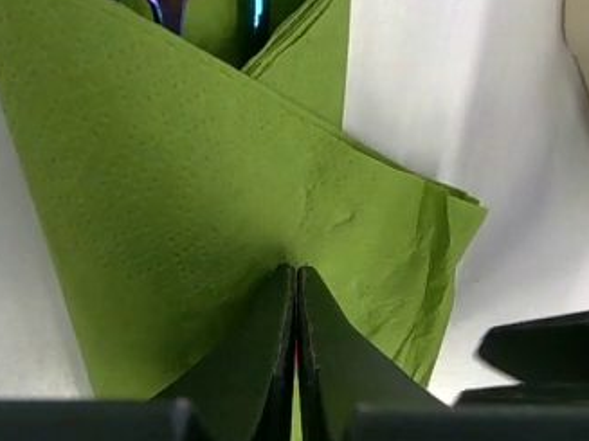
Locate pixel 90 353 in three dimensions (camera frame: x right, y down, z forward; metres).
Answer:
(-0.037, 0.025, 0.132)

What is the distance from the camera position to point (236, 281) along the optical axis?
138mm

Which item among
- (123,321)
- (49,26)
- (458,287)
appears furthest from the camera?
(458,287)

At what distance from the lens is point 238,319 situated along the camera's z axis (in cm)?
13.9

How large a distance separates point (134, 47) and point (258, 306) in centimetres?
4.8

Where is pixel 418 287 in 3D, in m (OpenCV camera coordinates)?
(0.033, 0.017, 0.186)

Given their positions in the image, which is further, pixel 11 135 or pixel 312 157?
pixel 312 157

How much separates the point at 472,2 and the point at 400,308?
79 millimetres

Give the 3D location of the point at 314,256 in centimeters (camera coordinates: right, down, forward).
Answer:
(0.4, 0.8, 15.4)

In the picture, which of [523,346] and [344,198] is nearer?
[344,198]

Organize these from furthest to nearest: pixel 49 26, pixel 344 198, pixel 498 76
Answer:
pixel 498 76 > pixel 344 198 > pixel 49 26

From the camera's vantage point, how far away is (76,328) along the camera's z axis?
0.131m

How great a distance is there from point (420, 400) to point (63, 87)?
0.070 m

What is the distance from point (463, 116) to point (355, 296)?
5.5cm

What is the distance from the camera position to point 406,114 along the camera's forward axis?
0.553 ft

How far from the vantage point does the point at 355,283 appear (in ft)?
0.548

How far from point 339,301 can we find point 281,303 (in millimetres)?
43

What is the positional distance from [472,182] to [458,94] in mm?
28

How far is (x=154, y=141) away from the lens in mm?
117

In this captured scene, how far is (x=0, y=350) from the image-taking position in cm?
13.1

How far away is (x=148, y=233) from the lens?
12.4 cm

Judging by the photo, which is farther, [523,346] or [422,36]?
[523,346]

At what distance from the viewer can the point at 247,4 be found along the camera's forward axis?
125mm
